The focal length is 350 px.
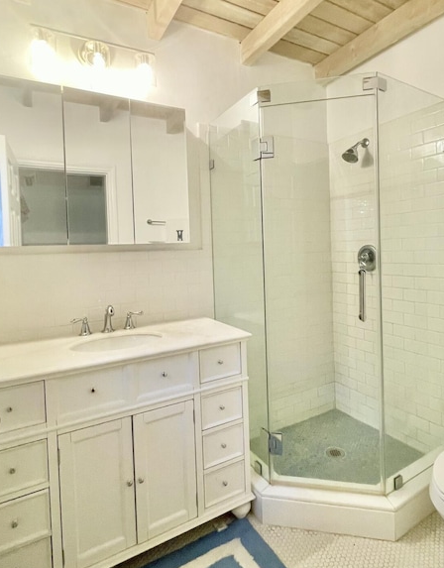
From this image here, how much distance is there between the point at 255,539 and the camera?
158 cm

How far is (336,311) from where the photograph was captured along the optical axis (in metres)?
2.45

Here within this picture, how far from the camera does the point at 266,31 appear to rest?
6.61 ft

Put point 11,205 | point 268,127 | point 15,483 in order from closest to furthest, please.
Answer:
point 15,483 < point 11,205 < point 268,127

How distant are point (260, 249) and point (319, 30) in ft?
4.67

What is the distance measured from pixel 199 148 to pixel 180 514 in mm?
1905

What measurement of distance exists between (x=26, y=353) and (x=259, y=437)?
1.25 m

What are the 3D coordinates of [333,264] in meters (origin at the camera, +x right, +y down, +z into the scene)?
(0.79, -0.14, 2.43)

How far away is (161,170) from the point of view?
6.41ft

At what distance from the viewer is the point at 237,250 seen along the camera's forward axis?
2.09m

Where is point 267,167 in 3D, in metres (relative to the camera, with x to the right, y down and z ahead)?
(0.27, -0.68, 2.04)

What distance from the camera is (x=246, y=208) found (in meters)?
2.05

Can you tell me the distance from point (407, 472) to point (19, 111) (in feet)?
8.35

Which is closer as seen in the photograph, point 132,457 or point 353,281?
point 132,457

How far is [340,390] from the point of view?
2.45m

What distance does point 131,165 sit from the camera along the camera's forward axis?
1885 millimetres

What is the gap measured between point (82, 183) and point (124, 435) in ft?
3.90

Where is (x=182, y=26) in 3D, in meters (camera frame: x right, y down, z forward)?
(-0.22, -1.49, 2.06)

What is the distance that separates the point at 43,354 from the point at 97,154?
1.00 m

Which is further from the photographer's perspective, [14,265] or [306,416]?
[306,416]

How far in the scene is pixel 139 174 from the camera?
1.90 meters

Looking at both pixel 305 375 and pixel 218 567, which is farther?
pixel 305 375

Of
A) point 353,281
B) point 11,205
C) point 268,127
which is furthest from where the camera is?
point 353,281
